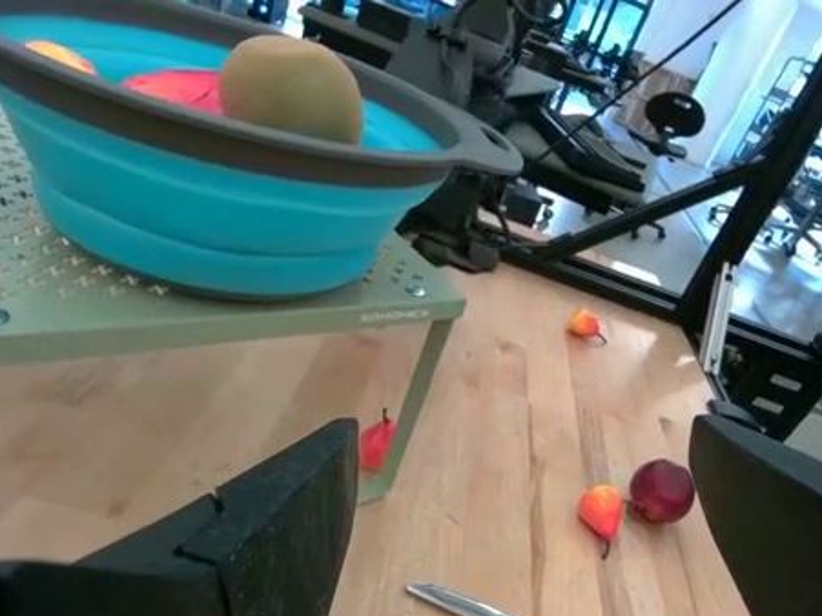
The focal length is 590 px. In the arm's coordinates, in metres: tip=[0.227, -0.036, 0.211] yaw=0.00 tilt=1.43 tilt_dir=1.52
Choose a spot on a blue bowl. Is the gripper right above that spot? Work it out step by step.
Blue bowl: pixel (234, 208)
Going straight down, the gripper lands: below the image
Offset right in the image ≈ -0.085 m
Offset up in the image ≈ 0.098 m
Image right, in the arm's axes = (cos(yaw), sin(yaw)) = (cos(0.00), sin(0.00)) = (1.000, 0.000)
Image up, in the arm's axes = (-sin(yaw), cos(yaw)) = (0.000, 1.000)
Move = offset right · image right + offset up · image up = -0.085 · (1.000, 0.000) + 0.098 · (0.000, 1.000) = (-0.085, 0.098) m
Target = tip + move = (0.227, -0.036) + (-0.085, 0.098) = (0.142, 0.062) m
Distance to move = √((-0.085)² + 0.098²) = 0.130 m
Lined up (within 0.02 m)? 0.130 ≥ 0.02, so no
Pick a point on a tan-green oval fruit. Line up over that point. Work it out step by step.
Tan-green oval fruit: pixel (290, 90)
Going straight down, the gripper lands: below the image
Offset right in the image ≈ -0.086 m
Offset up in the image ≈ 0.140 m
Image right, in the arm's axes = (cos(yaw), sin(yaw)) = (cos(0.00), sin(0.00)) = (1.000, 0.000)
Image up, in the arm's axes = (-sin(yaw), cos(yaw)) = (0.000, 1.000)
Move = offset right · image right + offset up · image up = -0.086 · (1.000, 0.000) + 0.140 · (0.000, 1.000) = (-0.086, 0.140) m
Target = tip + move = (0.227, -0.036) + (-0.086, 0.140) = (0.141, 0.104) m
Distance to move = √((-0.086)² + 0.140²) = 0.164 m
Lined up before the move (within 0.02 m)? 0.164 ≥ 0.02, so no
